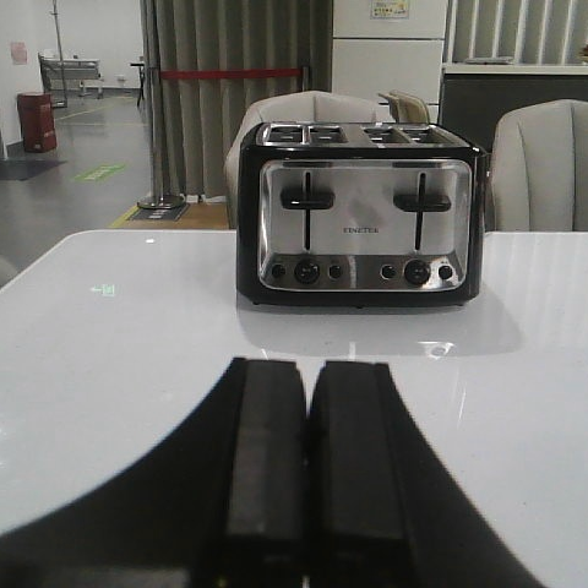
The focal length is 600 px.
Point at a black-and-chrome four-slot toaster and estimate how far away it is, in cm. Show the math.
Position in the image: (363, 213)
Opposite edges: (239, 211), (482, 216)
Size in pixels = sqrt((482 - 239)**2 + (216 - 211)**2) = 243 px
Physical size ~ 25.0 cm
Distance = focal length * physical size / size in pixels = 600 * 25.0 / 243 = 61.7 cm
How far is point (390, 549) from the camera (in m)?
0.07
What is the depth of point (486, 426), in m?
0.45
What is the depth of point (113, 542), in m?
0.06
